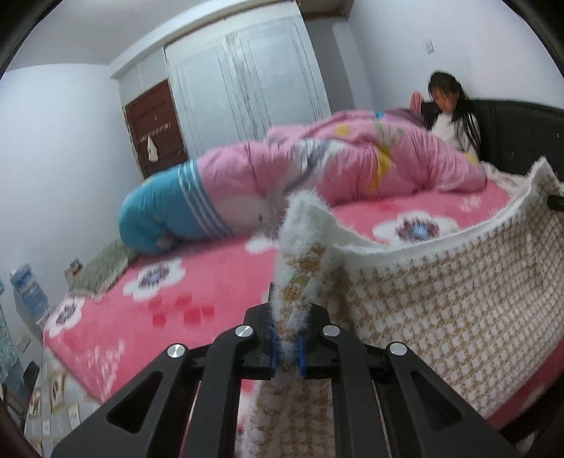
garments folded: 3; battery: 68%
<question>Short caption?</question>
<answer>Grippers holding a garment over a bed</answer>
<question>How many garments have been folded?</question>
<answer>3 garments have been folded.</answer>
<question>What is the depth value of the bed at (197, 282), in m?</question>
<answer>0.5</answer>
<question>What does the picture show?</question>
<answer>Black grippers hold up a speckled black and cream garment over a bed with a pink sheet.</answer>
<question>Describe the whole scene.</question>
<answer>A speckled black and cream garment is held up by black grippers in front of a bed with a pink sheet patterned with white flowers. A bunched pink and blue blanket lies along the far side of the bed, and a dark-haired doll sits near the black headboard. Behind them are pale walls and a white cabinet or door.</answer>
